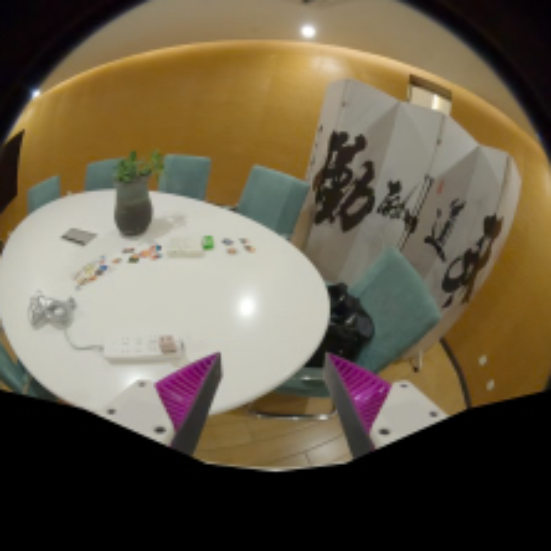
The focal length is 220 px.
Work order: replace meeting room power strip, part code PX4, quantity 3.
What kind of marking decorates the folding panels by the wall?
Large black brush calligraphy

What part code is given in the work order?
PX4

closer to camera: the spot at <197, 348> or the spot at <306, 393>? Reply in plain English.
the spot at <197, 348>

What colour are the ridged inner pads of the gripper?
Magenta purple

Looking from the camera, how much further away is the folding screen seen at <408, 209> than the plant pot seen at <135, 209>? Reply in plain English.
Looks like 40.6 centimetres.

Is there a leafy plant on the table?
Yes, there is.

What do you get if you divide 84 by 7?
Dividing 84 by 7 gives 12.

Tell me whether the spot at <115, 271> is closer to the camera than the spot at <254, 353>. Reply YES or NO.
NO.

What distance is the spot seen at <140, 343> from the camera at? Reply in plain English.
45.8 centimetres, roughly.

